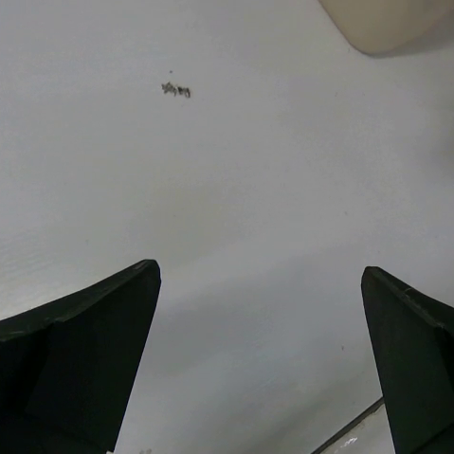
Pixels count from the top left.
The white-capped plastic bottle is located 44.7 cm from the end effector's fingertips.
